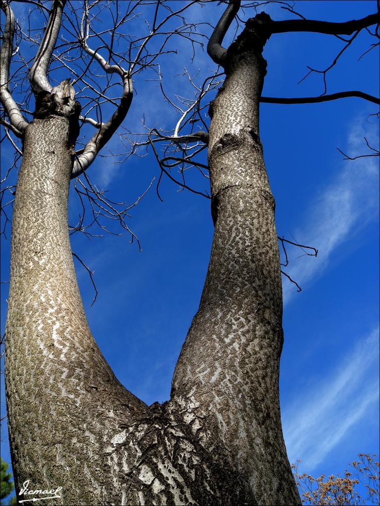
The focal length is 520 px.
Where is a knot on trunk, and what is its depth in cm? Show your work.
Position in the image: (251, 40)
Edges: (226, 72), (269, 16)
Size in the image = √((269 - 226)² + (72 - 16)²) = 71 px
Physical size ≈ 29.0 cm
Distance from the camera = focal length · physical size / size in the image = 520 · 29.0 / 71 = 212.4 cm
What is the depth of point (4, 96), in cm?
234.1
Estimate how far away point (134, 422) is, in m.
1.269
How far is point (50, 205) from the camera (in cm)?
174.7
